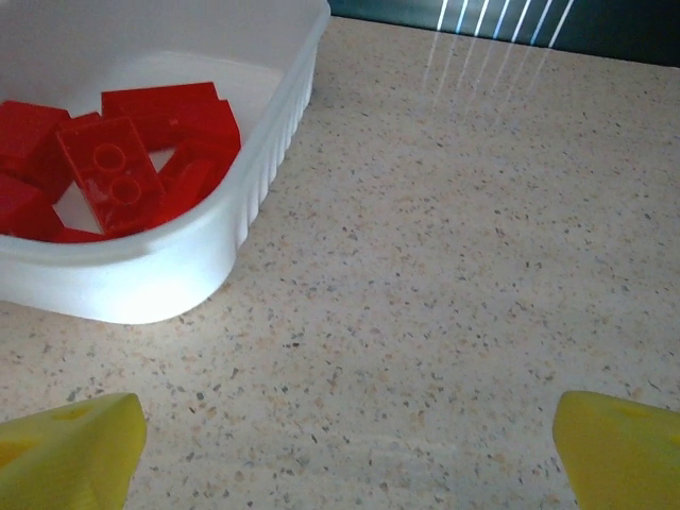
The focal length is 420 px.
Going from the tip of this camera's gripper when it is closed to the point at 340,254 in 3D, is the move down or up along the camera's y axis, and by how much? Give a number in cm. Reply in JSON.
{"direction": "up", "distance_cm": 3.7}

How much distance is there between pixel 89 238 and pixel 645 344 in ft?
0.86

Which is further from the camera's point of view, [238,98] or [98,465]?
[238,98]

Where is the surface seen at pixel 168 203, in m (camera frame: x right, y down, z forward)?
(-0.068, -0.022, 0.163)

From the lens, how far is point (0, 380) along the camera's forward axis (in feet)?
0.52

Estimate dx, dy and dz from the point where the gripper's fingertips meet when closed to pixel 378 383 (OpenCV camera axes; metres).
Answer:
(0.014, 0.017, 0.080)

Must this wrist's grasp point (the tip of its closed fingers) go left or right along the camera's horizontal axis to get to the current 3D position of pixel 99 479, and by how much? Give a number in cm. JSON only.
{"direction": "left", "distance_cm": 4.7}

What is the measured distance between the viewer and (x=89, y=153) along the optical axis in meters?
0.19

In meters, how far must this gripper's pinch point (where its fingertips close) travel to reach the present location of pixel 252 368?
0.09

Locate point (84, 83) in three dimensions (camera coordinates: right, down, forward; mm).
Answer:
(-166, -114, 266)

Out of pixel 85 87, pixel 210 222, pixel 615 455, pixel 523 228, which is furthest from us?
pixel 85 87

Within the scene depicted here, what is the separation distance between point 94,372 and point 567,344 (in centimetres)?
20.7

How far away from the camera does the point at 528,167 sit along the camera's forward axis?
0.28 m

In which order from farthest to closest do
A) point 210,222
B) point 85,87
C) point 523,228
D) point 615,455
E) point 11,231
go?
point 85,87, point 523,228, point 11,231, point 210,222, point 615,455

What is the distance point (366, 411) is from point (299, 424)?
0.088 ft

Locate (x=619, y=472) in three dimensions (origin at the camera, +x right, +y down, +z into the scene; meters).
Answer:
(0.049, 0.038, 0.073)

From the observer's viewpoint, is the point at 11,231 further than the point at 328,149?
No

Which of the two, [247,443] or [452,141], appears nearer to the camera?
[247,443]

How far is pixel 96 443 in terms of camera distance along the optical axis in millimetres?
77

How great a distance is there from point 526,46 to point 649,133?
0.14 m

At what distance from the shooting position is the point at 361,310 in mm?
194

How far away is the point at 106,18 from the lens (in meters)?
0.27

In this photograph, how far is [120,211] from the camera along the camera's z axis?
190 millimetres

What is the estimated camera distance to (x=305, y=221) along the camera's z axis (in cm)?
22.6

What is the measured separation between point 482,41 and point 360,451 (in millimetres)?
385

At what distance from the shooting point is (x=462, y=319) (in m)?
0.20

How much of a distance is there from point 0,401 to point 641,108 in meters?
0.46
